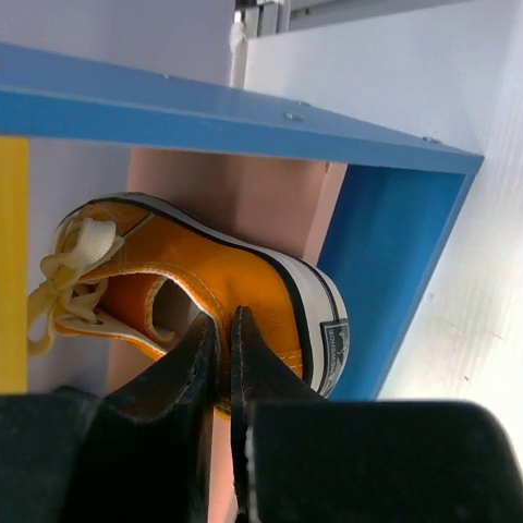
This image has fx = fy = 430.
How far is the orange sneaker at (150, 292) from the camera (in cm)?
16.6
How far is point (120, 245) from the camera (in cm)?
17.1
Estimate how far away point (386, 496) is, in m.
0.030
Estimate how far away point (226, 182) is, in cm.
24.6
